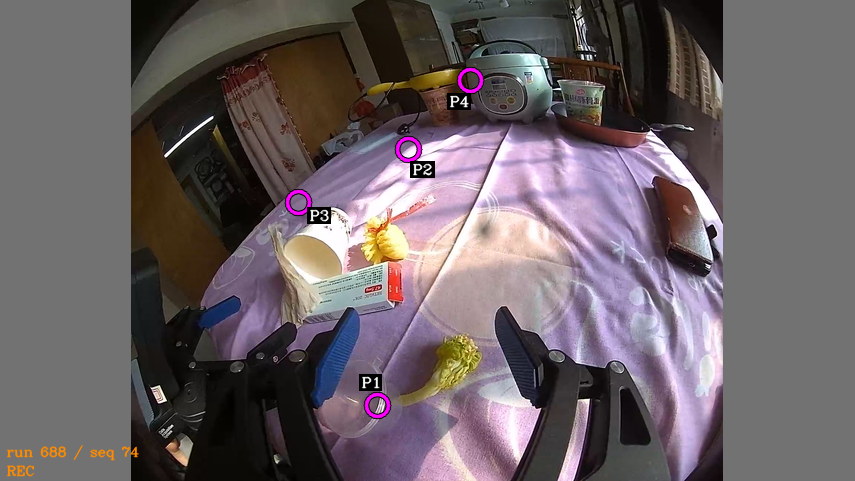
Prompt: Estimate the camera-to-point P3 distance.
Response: ~45.0 cm

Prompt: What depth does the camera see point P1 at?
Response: ~10.7 cm

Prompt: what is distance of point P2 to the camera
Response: ~48.8 cm

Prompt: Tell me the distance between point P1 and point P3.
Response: ~47.8 cm

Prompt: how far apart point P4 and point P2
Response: ~24.1 cm

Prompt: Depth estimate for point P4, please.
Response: ~43.6 cm

